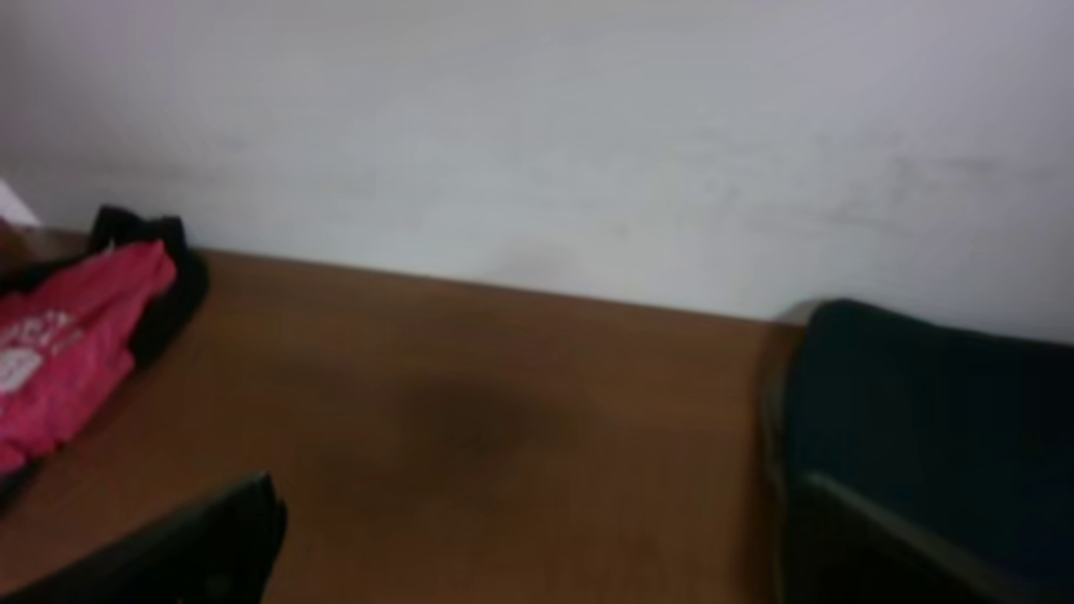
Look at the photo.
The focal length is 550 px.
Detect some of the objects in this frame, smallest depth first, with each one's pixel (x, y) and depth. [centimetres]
- pink cloth: [62, 343], 60.7 cm
- black cloth: [161, 319], 66.3 cm

